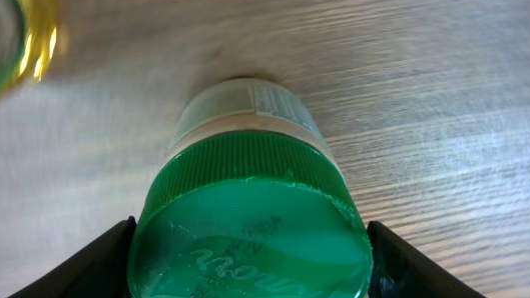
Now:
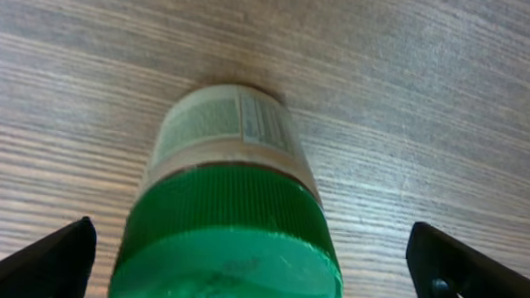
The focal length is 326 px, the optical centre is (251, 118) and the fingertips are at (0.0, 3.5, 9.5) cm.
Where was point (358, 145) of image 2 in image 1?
[397, 145]
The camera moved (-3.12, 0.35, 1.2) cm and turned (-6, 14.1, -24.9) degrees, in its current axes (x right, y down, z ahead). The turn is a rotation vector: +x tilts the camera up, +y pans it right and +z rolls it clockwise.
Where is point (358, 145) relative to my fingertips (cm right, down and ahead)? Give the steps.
In image 1: (397, 145)
Lens distortion: small
Without the rotation = (397, 145) rotated by (6, -14.1, 24.9) degrees = (294, 149)
Parallax in x = 294 - 358 = -64 px
Pixels from centre = 294 - 251 = 43 px
Depth = (focal length · move right - pixels from centre · move ahead) / parallax = (326 · (-3.12) - 43 · 1.2) / (-64) = (-1017.12 - 51.6) / (-64) = -1068.72 / (-64) = 16.7 cm
Right of the camera = (x - centre x) · depth / focal length = (358 - 251) · 16.7 / 326 = 5.5 cm
Down from the camera = (y - centre y) · depth / focal length = (145 - 118) · 16.7 / 326 = 1.4 cm
Offset = (right, down, depth) - fingertips = (5.5, 1.4, 16.7) - (0.0, 3.5, 9.5) = (5.5, -2.1, 7.2) cm
Between the fingers? no
